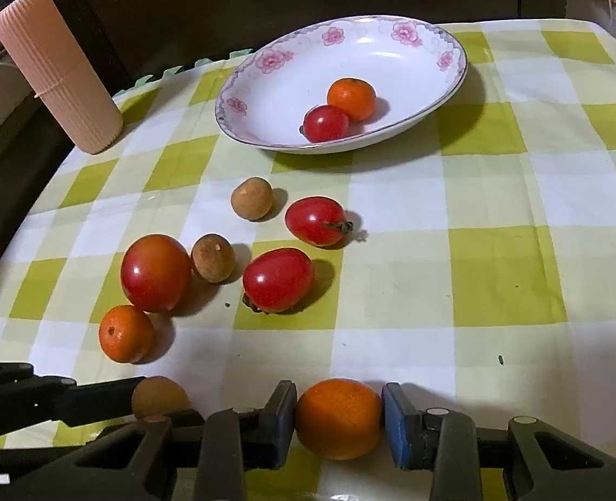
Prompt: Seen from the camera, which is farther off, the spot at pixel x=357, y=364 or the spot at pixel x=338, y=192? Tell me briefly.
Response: The spot at pixel x=338, y=192 is more distant.

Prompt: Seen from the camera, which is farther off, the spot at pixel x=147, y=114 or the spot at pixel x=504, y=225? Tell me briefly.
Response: The spot at pixel x=147, y=114 is more distant.

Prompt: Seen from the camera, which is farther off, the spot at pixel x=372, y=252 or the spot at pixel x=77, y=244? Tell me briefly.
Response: The spot at pixel x=77, y=244 is more distant.

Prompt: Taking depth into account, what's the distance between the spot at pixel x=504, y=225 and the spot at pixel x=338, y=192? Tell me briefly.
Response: Looks like 9.8 cm.

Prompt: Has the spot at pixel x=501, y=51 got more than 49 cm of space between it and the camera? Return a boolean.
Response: False

